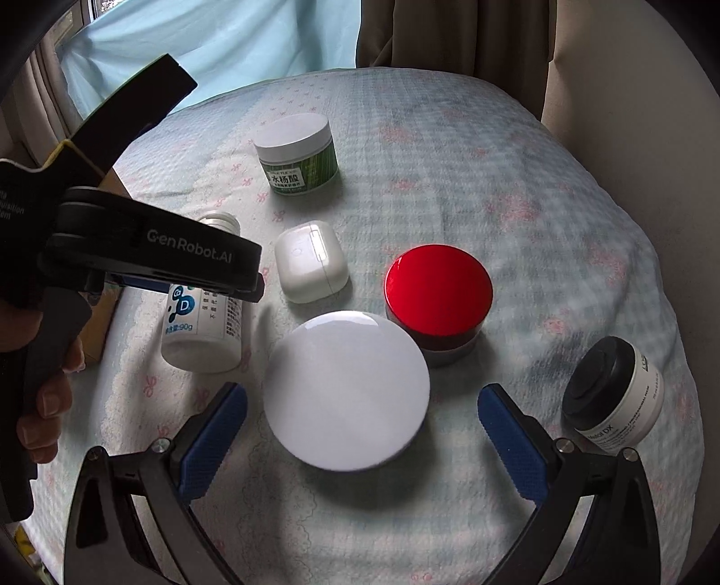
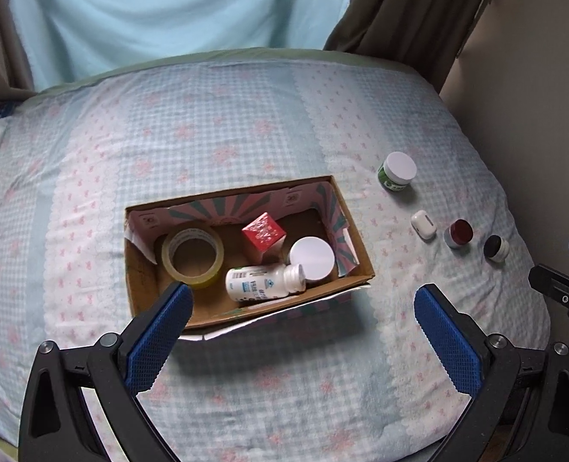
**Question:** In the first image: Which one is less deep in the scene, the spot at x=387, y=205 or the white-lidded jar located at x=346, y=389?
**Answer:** white-lidded jar located at x=346, y=389

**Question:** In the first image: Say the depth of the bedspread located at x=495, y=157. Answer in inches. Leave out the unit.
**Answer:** 8.9

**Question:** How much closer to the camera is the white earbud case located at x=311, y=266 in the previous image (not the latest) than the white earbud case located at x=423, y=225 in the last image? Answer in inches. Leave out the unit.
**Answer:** 12.3

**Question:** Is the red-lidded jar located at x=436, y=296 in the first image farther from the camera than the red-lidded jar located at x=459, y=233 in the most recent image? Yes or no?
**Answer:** no

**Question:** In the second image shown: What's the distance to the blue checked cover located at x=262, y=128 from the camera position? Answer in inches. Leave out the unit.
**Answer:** 21.7

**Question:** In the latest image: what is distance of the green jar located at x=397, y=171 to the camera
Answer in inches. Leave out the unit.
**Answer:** 19.0

